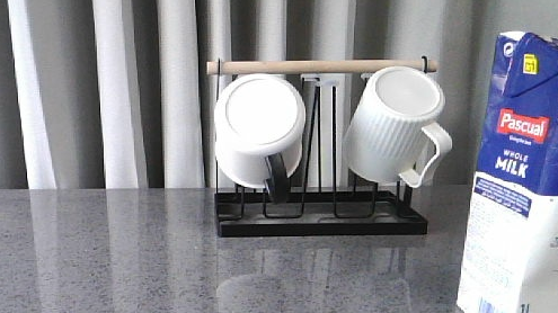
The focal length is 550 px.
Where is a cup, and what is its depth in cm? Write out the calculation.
Location: (391, 128)
Edges: (381, 181), (426, 75)
Size in the image = √((426 - 381)² + (181 - 75)²) = 115 px
Physical size ≈ 11.3 cm
Depth = focal length × physical size / size in the image = 550 × 11.3 / 115 = 54.0 cm
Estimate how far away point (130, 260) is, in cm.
51.5
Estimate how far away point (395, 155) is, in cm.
55.4
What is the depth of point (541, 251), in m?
0.342
